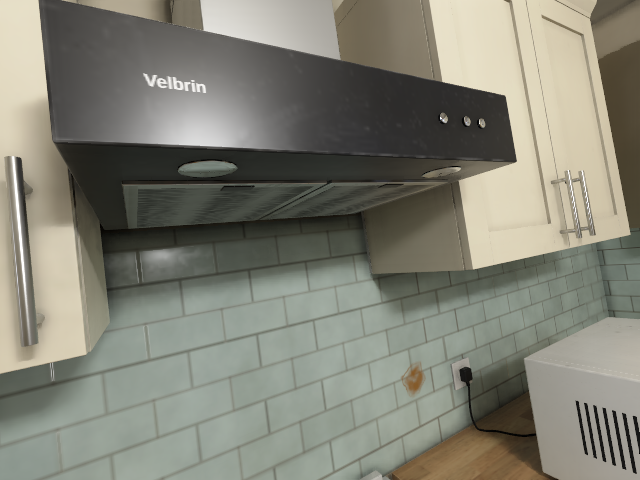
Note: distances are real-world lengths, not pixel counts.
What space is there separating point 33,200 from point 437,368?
1.049 metres

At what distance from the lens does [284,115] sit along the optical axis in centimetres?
33.4

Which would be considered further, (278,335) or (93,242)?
(278,335)

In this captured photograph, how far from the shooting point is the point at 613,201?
1.020 m

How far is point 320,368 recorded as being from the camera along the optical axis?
82.7 cm

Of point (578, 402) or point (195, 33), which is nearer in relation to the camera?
point (195, 33)

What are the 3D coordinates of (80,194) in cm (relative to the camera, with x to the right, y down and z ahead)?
(-29.6, -5.6, 40.5)

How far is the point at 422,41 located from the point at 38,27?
2.157 feet

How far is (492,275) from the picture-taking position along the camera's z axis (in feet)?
3.965

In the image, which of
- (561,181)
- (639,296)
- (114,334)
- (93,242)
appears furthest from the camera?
(639,296)

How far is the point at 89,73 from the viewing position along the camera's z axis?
254mm

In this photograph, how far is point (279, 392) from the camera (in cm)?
76.8

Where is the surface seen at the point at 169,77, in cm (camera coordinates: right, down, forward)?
(-12.9, -14.0, 28.2)

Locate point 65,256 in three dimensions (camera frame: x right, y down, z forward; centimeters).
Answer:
(-26.2, 1.7, 33.7)

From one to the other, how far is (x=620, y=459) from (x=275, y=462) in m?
0.716

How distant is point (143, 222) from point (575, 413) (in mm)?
979

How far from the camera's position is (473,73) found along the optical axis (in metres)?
0.739

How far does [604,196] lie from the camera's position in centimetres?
100.1

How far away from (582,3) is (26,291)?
5.054ft

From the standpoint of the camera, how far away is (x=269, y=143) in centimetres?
32.2

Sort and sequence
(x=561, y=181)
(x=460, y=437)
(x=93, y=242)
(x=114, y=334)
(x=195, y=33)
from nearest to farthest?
(x=195, y=33) < (x=93, y=242) < (x=114, y=334) < (x=561, y=181) < (x=460, y=437)

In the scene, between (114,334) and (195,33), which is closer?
(195,33)

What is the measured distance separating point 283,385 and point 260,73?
26.75 inches
